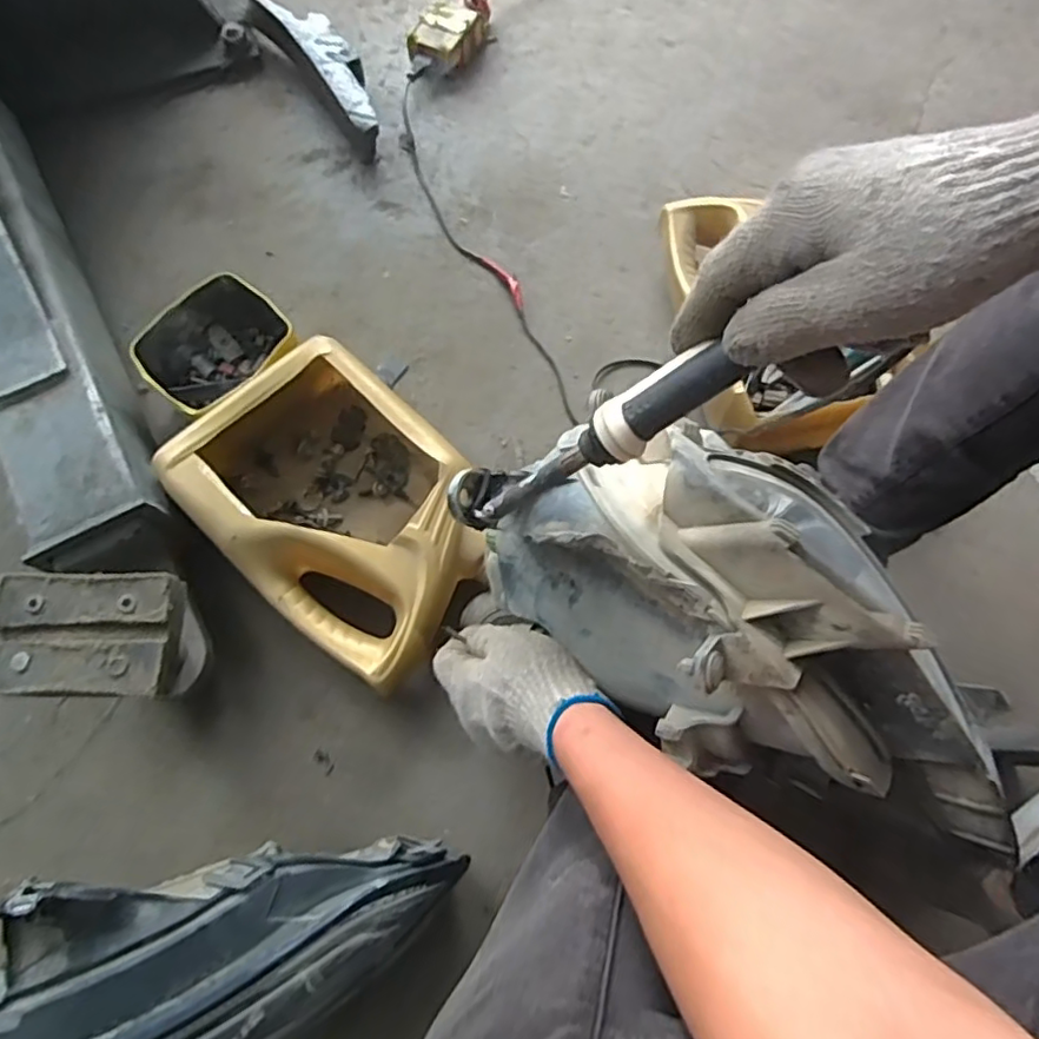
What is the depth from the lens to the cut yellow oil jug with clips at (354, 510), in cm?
64.7
